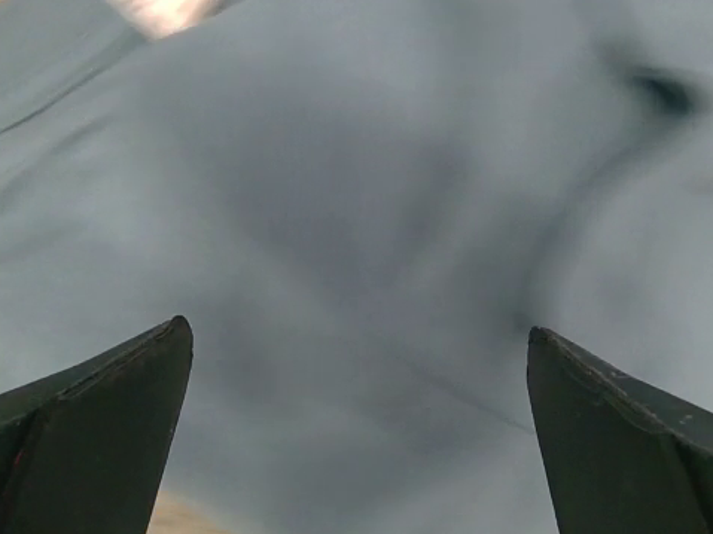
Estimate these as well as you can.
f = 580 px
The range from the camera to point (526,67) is 19 cm.
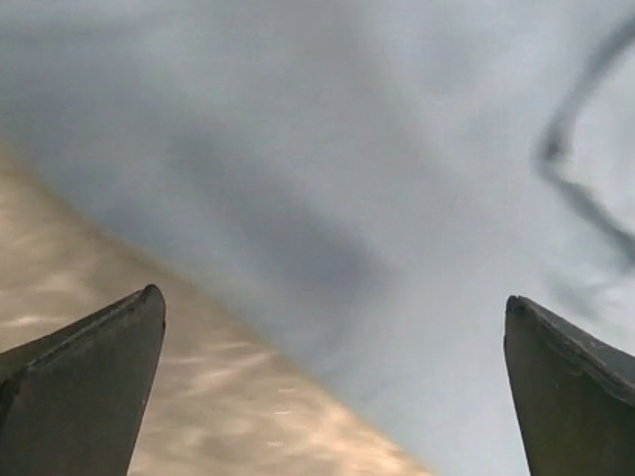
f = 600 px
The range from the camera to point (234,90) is 18 cm.
